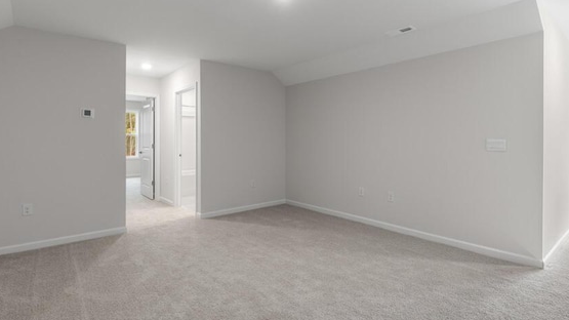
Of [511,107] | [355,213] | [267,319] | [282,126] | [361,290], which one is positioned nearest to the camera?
[267,319]

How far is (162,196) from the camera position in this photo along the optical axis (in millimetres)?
6131

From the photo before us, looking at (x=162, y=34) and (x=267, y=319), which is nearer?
(x=267, y=319)

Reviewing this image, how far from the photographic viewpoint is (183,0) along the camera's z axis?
2748 mm

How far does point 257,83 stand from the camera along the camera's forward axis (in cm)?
547

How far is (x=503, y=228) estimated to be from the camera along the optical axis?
10.7 ft

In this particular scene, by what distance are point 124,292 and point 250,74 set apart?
3.82m

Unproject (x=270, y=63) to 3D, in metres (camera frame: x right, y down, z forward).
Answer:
(-0.22, -1.48, 5.00)

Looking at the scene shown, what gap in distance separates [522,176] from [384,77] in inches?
76.7

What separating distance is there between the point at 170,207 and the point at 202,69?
241 centimetres

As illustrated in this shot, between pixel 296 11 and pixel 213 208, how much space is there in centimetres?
311

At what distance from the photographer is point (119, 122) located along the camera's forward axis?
157 inches

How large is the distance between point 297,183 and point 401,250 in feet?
8.31

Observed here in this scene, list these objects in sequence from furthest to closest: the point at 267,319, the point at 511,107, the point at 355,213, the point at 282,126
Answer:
the point at 282,126 → the point at 355,213 → the point at 511,107 → the point at 267,319

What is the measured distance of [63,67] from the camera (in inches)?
142

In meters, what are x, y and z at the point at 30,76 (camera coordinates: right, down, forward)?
(-2.66, -0.88, 3.41)

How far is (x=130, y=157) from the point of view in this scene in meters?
10.0

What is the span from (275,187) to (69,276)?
3.51 meters

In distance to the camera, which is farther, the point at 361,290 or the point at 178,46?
the point at 178,46

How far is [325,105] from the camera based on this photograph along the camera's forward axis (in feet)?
17.0

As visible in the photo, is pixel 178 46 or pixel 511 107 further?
pixel 178 46

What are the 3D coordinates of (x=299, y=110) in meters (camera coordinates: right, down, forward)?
(0.26, -0.85, 5.64)

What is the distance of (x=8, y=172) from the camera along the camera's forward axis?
10.9ft
